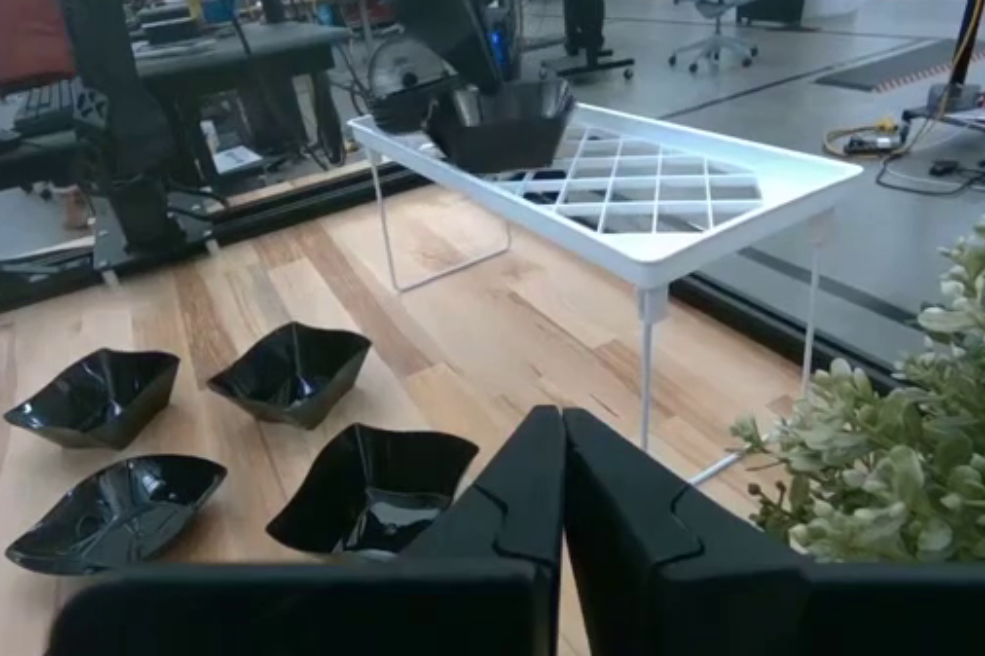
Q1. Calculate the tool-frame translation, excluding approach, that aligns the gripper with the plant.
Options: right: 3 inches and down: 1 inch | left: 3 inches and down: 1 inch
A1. right: 3 inches and down: 1 inch

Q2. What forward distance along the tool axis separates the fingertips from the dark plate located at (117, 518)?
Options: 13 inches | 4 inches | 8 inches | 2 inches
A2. 8 inches

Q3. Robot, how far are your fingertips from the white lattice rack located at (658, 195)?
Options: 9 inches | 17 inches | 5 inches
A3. 9 inches

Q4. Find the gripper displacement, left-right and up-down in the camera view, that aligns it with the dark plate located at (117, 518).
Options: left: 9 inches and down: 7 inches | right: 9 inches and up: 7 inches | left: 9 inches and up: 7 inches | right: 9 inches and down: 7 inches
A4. left: 9 inches and down: 7 inches

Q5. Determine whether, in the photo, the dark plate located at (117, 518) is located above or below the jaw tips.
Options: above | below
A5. below

